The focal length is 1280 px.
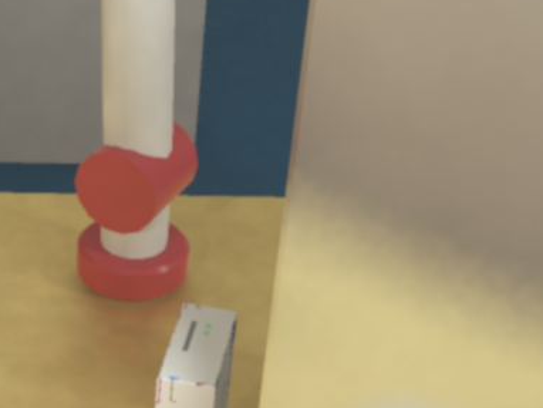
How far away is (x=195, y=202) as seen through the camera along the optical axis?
136.0 cm

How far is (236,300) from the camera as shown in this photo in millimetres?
1211

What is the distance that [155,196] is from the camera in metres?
1.131

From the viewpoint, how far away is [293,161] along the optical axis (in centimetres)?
64.8

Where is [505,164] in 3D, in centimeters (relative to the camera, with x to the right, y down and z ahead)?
(11.2, -1.9, 61.8)

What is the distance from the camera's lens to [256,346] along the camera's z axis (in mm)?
1153

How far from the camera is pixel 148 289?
3.892 feet

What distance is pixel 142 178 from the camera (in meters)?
1.125

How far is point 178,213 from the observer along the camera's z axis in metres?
1.337

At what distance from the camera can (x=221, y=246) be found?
1290 millimetres
